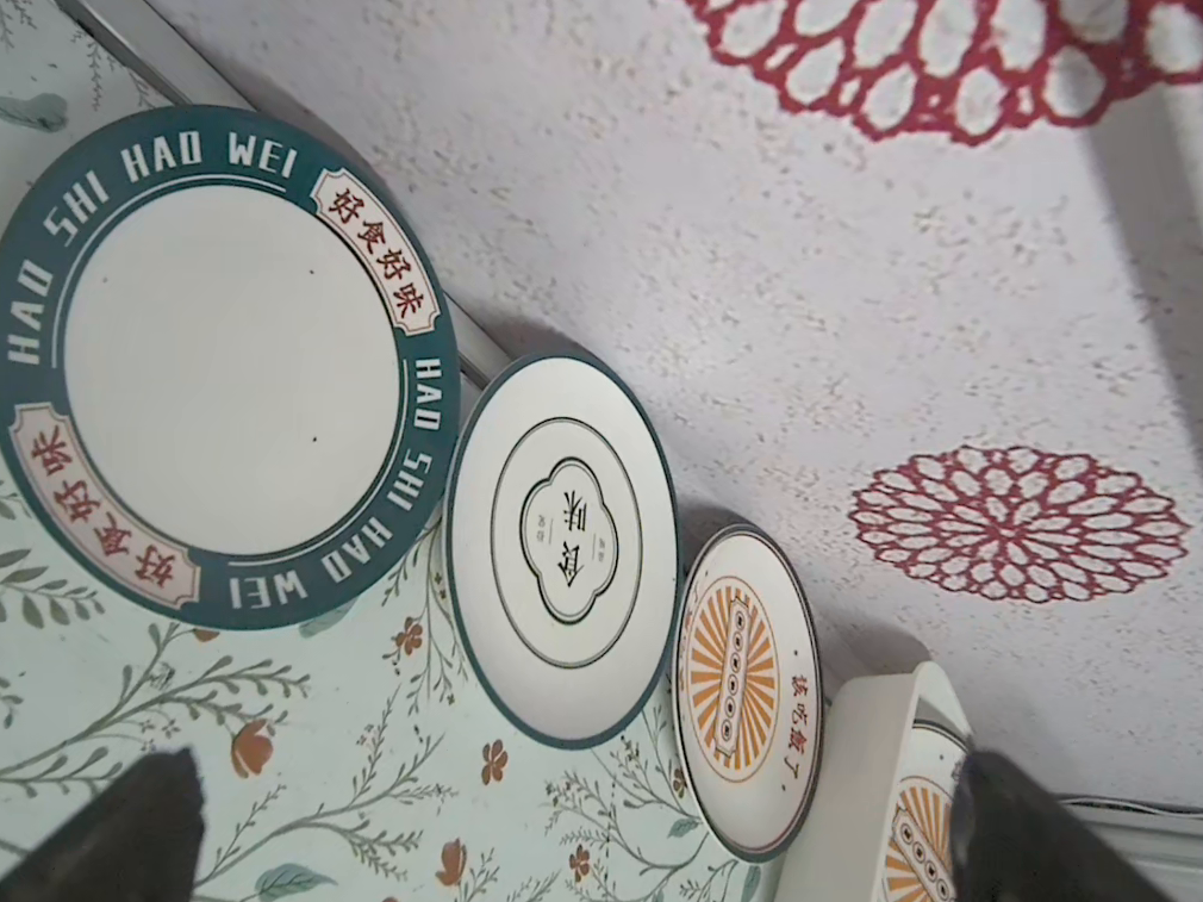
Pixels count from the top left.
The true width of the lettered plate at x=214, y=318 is 6.8 inches.
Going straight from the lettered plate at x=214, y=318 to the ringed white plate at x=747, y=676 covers 15.2 inches.
